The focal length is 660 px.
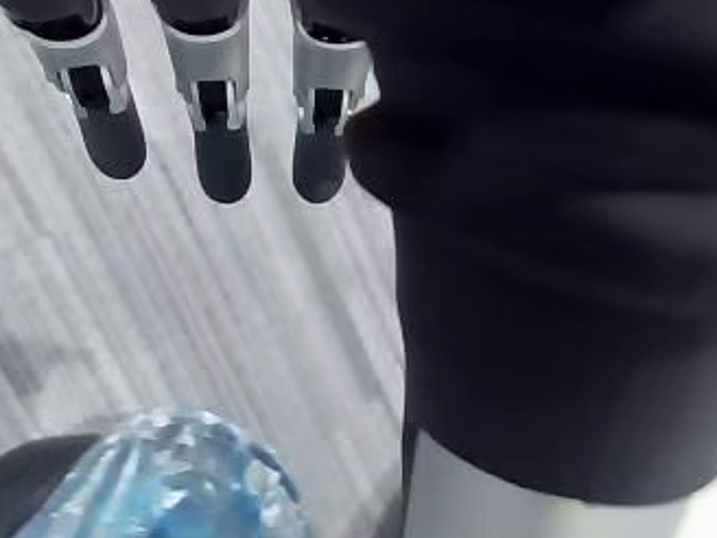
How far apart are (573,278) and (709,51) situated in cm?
2.1

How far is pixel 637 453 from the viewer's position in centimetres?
7.0

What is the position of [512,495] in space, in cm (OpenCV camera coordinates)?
(1.8, 2.6, 7.5)

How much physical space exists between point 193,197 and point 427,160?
0.652 metres

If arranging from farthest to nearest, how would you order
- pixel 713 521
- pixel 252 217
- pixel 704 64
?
pixel 252 217 → pixel 713 521 → pixel 704 64

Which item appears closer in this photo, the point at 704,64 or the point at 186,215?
the point at 704,64

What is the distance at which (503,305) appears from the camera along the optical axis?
6.6 centimetres

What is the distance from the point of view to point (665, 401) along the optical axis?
0.067m

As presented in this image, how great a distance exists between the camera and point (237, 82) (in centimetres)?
15.2

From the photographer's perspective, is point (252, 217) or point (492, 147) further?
point (252, 217)

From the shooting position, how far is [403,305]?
8.1 cm

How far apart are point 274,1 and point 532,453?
783 millimetres

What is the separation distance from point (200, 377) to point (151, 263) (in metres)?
0.127

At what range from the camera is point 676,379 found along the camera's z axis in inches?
2.59

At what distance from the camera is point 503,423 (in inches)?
2.82

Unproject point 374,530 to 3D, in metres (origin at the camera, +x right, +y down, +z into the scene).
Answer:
(0.019, 0.320, 0.797)

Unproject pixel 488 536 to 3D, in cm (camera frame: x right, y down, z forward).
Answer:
(1.6, 3.2, 7.9)

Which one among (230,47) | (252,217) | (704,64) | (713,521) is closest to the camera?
(704,64)

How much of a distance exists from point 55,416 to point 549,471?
1.987 ft

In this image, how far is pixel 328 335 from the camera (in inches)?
30.80

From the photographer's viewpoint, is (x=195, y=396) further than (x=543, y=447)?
Yes

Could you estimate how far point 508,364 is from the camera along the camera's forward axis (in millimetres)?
69
